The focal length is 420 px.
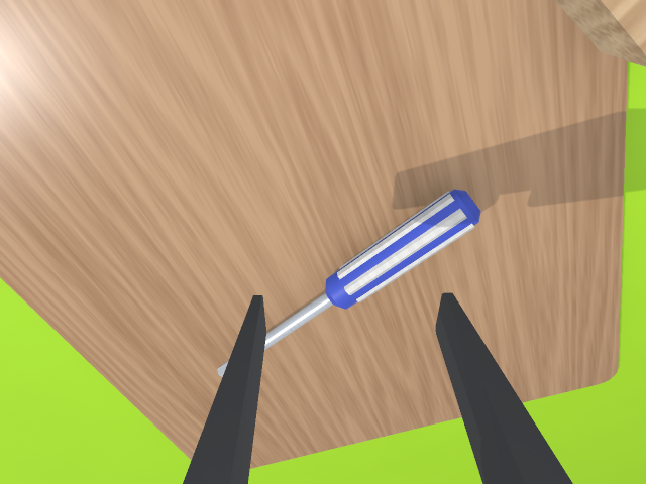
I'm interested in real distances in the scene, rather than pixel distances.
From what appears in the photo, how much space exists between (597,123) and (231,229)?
5.70 inches

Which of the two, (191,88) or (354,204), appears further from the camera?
(354,204)

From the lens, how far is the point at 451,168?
16.2 cm

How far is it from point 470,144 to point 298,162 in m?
0.065

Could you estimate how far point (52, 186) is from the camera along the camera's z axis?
6.31 inches

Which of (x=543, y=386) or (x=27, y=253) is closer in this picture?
(x=27, y=253)

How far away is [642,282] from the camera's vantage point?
20.1cm

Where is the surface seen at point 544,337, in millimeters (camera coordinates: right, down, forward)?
(114, 49, 216)

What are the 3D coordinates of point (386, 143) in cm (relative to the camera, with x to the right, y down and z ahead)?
(2.3, -3.6, 15.5)

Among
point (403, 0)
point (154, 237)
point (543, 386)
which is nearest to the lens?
point (403, 0)

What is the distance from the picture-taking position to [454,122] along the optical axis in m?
0.152

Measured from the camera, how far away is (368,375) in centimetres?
22.8

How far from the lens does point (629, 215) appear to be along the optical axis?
0.588 ft

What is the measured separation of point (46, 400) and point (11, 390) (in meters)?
0.018

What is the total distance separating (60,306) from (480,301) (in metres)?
0.197

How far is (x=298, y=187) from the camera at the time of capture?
164 millimetres

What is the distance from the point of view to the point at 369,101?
0.147 metres
